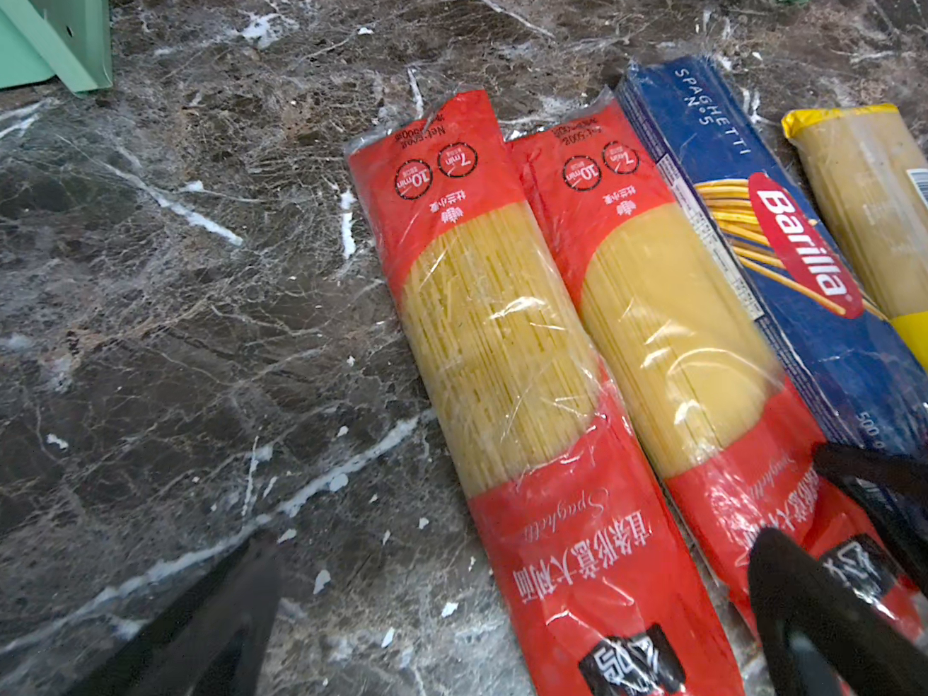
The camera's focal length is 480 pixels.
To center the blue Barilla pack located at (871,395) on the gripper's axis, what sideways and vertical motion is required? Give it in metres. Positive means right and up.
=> [0.173, -0.058]
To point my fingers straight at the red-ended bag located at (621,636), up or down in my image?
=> down
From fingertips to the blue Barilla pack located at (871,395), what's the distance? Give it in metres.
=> 0.216
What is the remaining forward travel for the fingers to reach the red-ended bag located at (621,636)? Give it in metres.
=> 0.041
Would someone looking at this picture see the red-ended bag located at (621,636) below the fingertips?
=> yes
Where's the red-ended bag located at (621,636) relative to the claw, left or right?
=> right
